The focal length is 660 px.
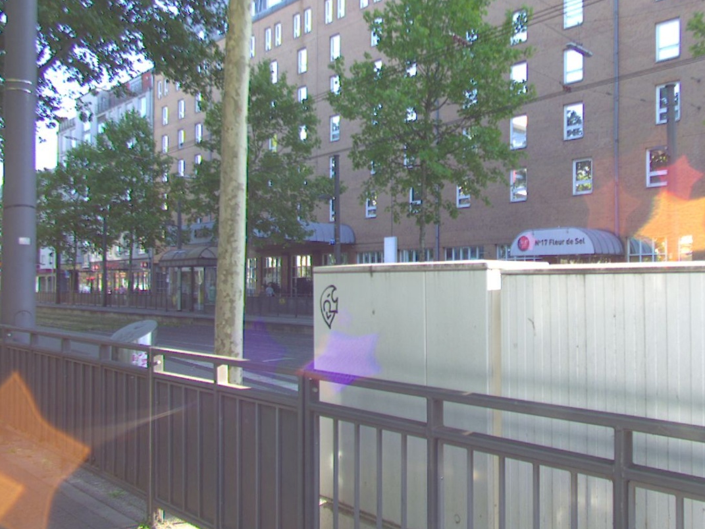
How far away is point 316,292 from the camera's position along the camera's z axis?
3.12 m

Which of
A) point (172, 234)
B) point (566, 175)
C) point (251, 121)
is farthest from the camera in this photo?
point (172, 234)

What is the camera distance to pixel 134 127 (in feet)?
137

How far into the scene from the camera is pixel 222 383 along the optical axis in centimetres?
992

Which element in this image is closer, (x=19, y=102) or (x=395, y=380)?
(x=19, y=102)

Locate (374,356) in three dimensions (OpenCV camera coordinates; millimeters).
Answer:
(545, 2067, 15240)

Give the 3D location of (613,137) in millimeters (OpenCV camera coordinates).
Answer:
(12337, -5843, 29937)

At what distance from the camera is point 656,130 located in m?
28.4

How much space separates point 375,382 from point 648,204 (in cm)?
2236

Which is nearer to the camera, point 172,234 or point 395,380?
point 395,380

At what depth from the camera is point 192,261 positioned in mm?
31547

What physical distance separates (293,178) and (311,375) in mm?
17271

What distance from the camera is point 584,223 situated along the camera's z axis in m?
31.0

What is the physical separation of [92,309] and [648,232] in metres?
34.4

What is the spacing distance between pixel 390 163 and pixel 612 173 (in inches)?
533

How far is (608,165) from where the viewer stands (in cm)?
3011

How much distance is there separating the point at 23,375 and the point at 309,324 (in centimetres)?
352

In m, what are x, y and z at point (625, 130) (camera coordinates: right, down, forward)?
(12.75, -6.10, 29.50)

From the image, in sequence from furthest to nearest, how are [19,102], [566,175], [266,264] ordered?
[266,264] → [566,175] → [19,102]

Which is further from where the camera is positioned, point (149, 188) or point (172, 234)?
point (172, 234)

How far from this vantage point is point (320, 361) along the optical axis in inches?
567

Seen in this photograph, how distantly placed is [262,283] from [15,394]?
155 feet

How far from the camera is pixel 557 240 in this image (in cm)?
2901
